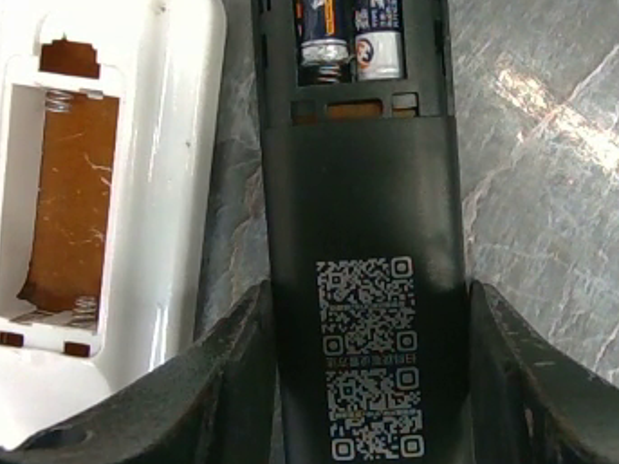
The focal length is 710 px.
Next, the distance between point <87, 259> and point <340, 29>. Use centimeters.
The distance is about 6.9cm.
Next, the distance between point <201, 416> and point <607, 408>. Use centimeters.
The distance is about 4.9cm.
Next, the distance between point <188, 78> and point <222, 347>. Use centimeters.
The distance is about 5.6cm.
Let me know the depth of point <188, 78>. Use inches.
That's 5.5in.
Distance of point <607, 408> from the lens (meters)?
It's roughly 0.082m from the lens.
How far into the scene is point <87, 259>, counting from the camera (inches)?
Depth: 5.9in.
